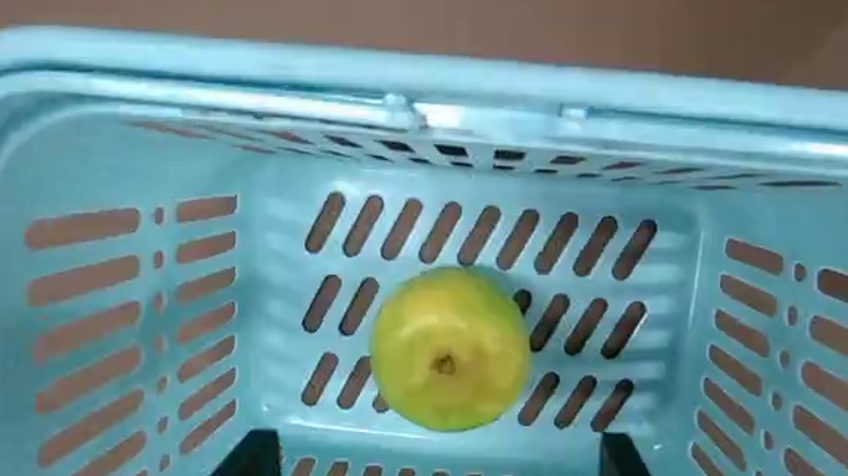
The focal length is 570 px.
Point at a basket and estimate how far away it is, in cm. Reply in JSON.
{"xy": [823, 369], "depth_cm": 22.0}
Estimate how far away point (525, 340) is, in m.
0.28
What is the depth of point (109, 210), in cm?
20.7
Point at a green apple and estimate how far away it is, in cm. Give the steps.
Location: (447, 347)
Edge pixels: (451, 268), (451, 431)
Size in the image = 431 - 268 = 163 px
Real size ~ 8.0 cm
Distance = focal length * real size / size in the image = 570 * 8.0 / 163 = 28.0 cm
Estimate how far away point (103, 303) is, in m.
0.21
